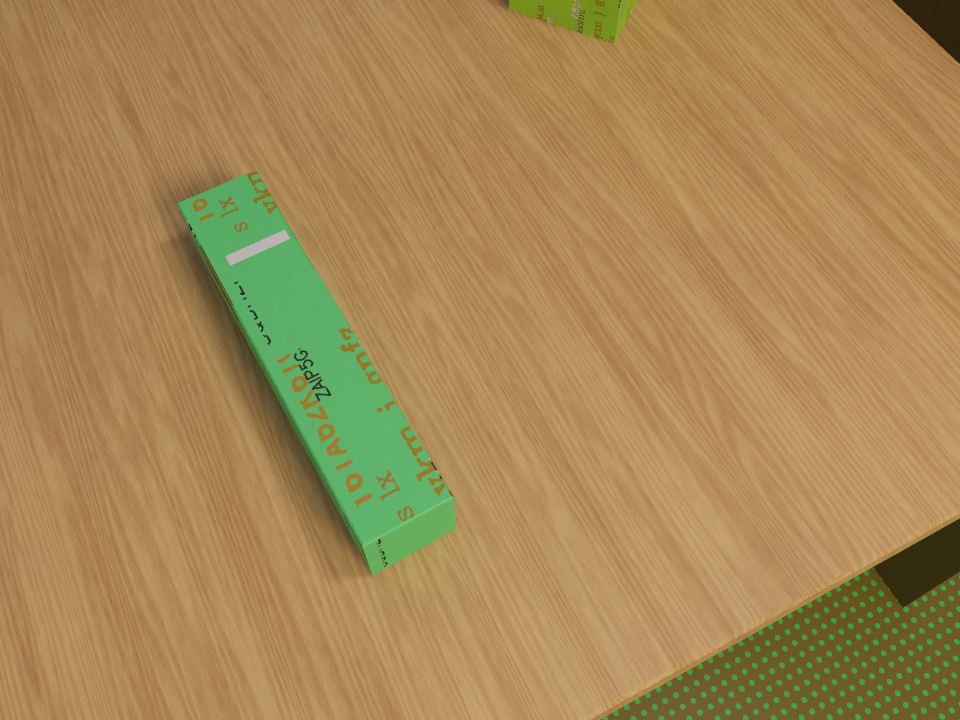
* **distance from camera to the box located at column 320, row 374:** 396 millimetres.
* **depth at the spot at pixel column 502, row 442:** 424 millimetres.
* **the box located at column 320, row 374 to the spot at pixel column 193, row 226 straight line:** 103 millimetres.
* **the spot at pixel column 419, row 304 depth (from camera):** 460 millimetres.
* **the spot at pixel column 358, row 293 camera range:** 464 millimetres.
* **camera depth of the spot at pixel column 253, row 593:** 390 millimetres.
* **the spot at pixel column 449, row 459 z-depth:** 420 millimetres.
* **the spot at pixel column 277, row 296 camera depth:** 415 millimetres.
